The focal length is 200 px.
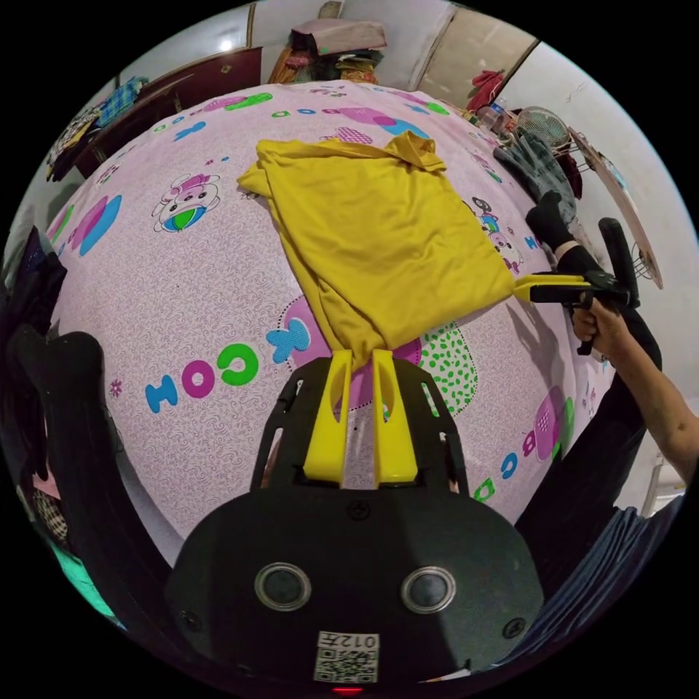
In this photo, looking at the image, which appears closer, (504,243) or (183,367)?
(183,367)

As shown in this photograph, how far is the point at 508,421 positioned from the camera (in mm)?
231

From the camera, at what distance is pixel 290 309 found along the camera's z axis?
0.190 meters

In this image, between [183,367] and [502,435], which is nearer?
[183,367]

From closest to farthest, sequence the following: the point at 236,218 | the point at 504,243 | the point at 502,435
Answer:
1. the point at 236,218
2. the point at 502,435
3. the point at 504,243

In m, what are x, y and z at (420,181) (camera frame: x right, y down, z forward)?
(0.104, -0.262, 0.234)

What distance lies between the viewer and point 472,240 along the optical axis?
25.0cm

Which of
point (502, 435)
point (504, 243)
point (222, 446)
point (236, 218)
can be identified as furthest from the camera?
point (504, 243)

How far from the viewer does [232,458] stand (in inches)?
6.37

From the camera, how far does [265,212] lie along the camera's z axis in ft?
0.641

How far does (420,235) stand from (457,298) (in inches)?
3.51

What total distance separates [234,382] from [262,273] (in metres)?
0.111

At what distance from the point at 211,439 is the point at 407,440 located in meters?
0.187

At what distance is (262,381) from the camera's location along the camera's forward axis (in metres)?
0.178

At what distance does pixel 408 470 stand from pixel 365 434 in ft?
0.433

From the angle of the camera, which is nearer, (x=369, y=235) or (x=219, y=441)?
(x=219, y=441)

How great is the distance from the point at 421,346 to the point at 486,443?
162 mm

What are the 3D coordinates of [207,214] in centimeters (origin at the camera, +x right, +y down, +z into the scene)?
(-18.2, -17.6, 18.1)

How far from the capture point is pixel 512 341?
0.812 ft

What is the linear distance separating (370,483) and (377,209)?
0.306 m

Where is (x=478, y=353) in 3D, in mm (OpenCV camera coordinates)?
(159, -2, 228)

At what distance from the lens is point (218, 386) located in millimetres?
168

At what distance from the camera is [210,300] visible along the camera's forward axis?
0.175 metres
